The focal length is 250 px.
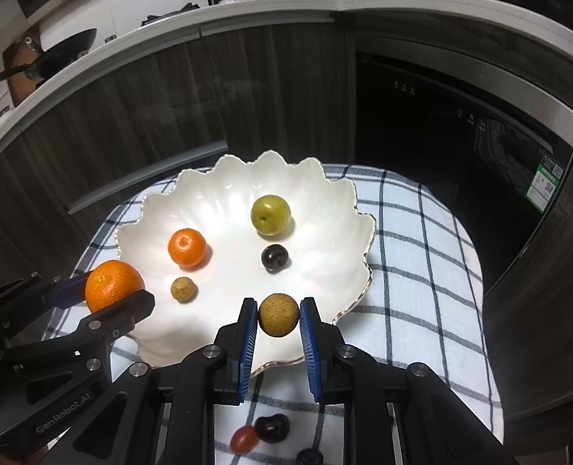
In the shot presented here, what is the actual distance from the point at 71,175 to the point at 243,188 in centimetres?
61.7

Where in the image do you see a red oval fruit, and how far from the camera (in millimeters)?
[244, 439], 139 millimeters

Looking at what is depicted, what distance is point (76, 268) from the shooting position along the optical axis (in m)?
0.285

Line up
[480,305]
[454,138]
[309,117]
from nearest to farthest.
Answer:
[480,305] → [454,138] → [309,117]

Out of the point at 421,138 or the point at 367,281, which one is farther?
the point at 421,138

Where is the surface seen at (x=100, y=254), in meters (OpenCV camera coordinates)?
(-0.298, 0.033, 0.309)

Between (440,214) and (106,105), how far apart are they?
2.464 feet

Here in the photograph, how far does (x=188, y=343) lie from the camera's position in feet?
0.663

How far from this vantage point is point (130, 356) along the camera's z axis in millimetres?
203

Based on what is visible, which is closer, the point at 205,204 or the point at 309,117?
the point at 205,204

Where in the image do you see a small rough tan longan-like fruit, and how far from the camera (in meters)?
(279,315), 0.112 meters

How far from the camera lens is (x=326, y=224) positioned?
27.6 centimetres

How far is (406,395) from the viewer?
0.188 feet

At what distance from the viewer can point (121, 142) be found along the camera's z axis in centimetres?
52.5

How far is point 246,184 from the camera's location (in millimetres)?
327

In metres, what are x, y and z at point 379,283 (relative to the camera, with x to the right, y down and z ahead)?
(0.098, 0.053, 0.241)

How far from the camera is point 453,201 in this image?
0.439 m

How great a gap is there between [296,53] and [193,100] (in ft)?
0.984

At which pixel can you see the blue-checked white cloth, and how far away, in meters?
(426, 283), 0.231 meters

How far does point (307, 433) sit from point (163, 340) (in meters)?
0.153
